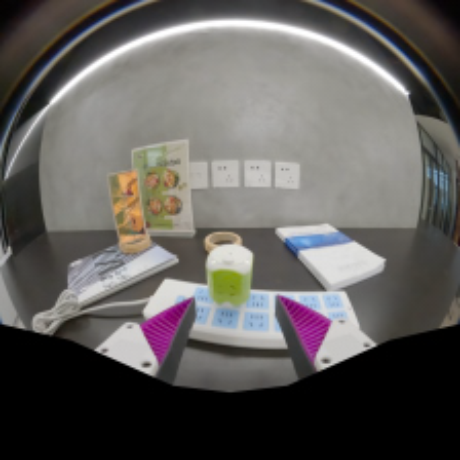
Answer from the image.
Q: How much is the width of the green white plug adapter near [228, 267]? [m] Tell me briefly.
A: Best guess: 0.050 meters.
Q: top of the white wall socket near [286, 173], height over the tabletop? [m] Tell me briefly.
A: Its top is 0.227 meters up.
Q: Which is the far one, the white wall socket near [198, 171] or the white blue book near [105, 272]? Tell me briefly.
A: The white wall socket is more distant.
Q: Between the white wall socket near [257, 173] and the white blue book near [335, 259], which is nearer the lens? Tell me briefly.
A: The white blue book is closest.
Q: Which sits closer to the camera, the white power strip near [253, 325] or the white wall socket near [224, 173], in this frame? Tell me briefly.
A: The white power strip, I think.
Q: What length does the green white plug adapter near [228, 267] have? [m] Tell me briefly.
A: close to 0.074 meters
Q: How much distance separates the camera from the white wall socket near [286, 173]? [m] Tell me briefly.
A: Close to 0.560 meters.
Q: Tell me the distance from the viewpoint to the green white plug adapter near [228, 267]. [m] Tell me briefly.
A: 0.210 meters or so.
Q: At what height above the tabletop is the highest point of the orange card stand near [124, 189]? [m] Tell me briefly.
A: It reaches 0.219 meters.
